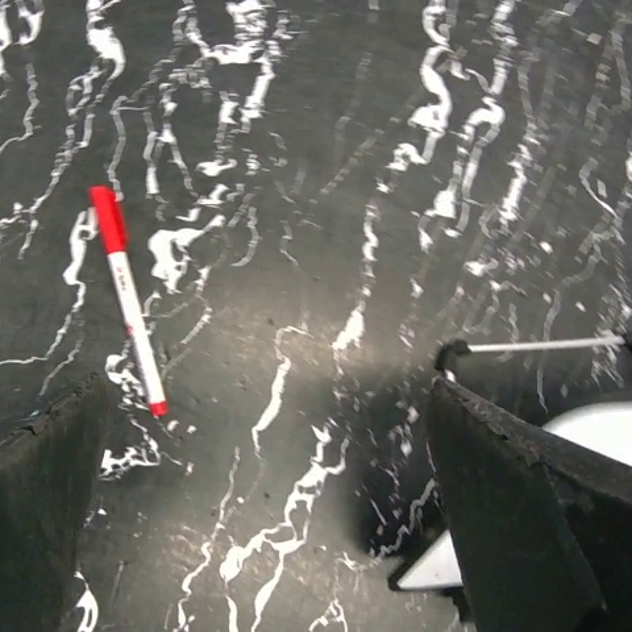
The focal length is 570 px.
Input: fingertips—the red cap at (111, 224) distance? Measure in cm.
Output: 22.5 cm.
